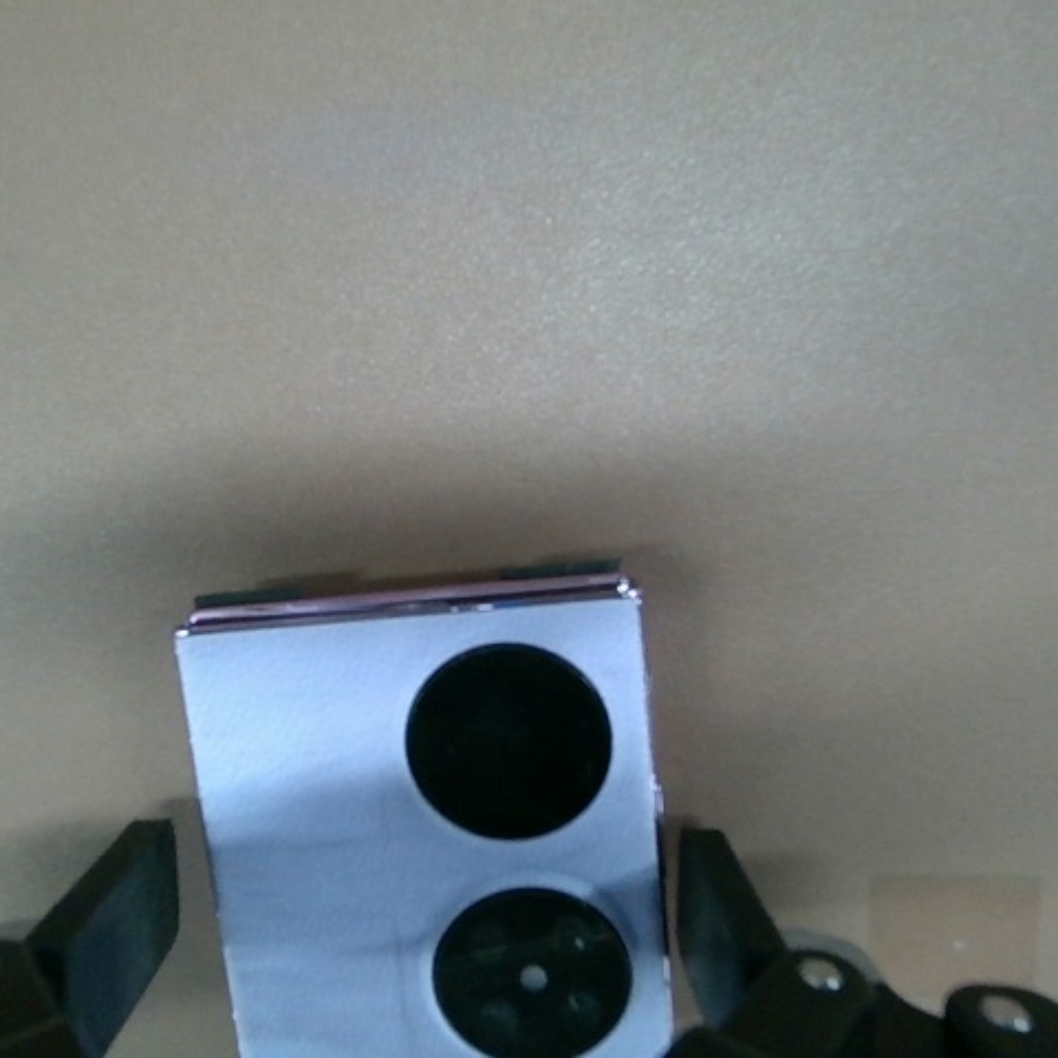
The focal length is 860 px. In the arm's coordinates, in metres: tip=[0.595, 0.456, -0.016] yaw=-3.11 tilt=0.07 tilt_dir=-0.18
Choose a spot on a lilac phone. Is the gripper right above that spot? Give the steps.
Lilac phone: at (433, 829)
Spot straight below the gripper: (434, 842)
Offset right in the image ≈ 0.003 m
Offset up in the image ≈ 0.015 m
Image right, in the arm's axes = (cos(yaw), sin(yaw)) = (cos(-3.11), sin(-3.11)) = (-1.000, -0.032)
Image up, in the arm's axes = (-sin(yaw), cos(yaw)) = (0.032, -1.000)
Move = offset right × image right + offset up × image up = 0.003 × (-1.000, -0.032) + 0.015 × (0.032, -1.000) = (-0.003, -0.015) m
New position = tip + move = (0.595, 0.456) + (-0.003, -0.015) = (0.592, 0.441) m
Length of the move = √((-0.003)² + (-0.015)²) = 0.015 m
Lined up (within 0.02 m)? 0.015 < 0.02, so yes
